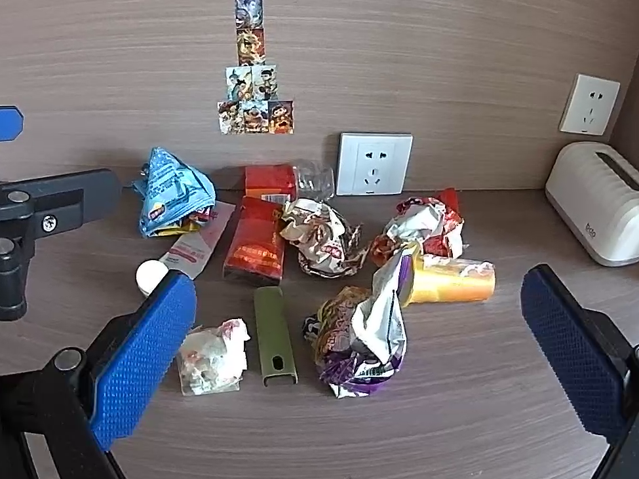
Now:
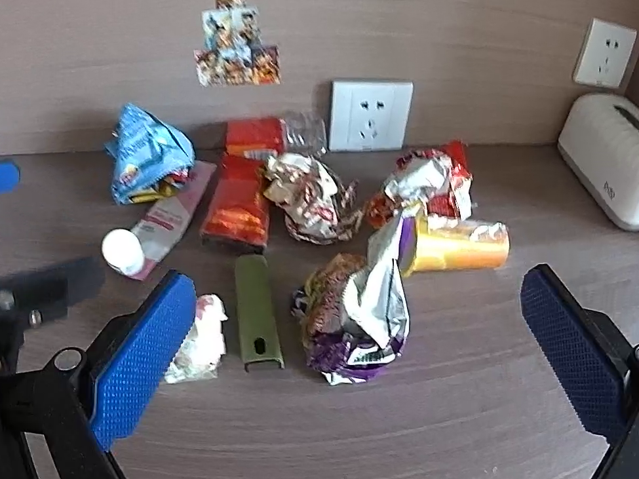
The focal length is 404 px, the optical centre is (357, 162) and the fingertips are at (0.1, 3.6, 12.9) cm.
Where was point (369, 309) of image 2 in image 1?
[372, 331]
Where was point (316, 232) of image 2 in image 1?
[326, 268]
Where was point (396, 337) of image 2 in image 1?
[395, 355]
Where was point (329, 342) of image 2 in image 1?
[339, 358]
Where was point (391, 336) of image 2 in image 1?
[391, 354]
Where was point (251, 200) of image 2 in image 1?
[269, 239]
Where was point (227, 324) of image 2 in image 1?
[249, 343]
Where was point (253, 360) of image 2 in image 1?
[272, 374]
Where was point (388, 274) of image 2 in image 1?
[390, 303]
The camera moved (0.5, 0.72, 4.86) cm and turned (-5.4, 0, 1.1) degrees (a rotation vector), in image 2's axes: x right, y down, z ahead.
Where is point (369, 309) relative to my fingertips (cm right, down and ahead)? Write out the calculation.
Match in image 1: (372, 331)
Lens distortion: too large to triangulate
Estimated depth ≈ 21.7 cm
Right of the camera ≈ 0.6 cm
Down from the camera ≈ 8.3 cm
Offset = (right, down, depth) − fingertips = (0.6, 8.3, 21.7) − (0.1, 3.6, 12.9) = (0.5, 4.7, 8.8) cm
If I closed now, would that point be between the fingertips? no
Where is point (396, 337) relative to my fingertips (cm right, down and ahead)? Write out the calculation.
Match in image 1: (395, 355)
Lens distortion: too large to triangulate
Estimated depth ≈ 21.7 cm
Right of the camera ≈ 2.3 cm
Down from the camera ≈ 10.1 cm
Offset = (right, down, depth) − fingertips = (2.3, 10.1, 21.7) − (0.1, 3.6, 12.9) = (2.2, 6.5, 8.8) cm
If I closed now, would that point be between the fingertips? no
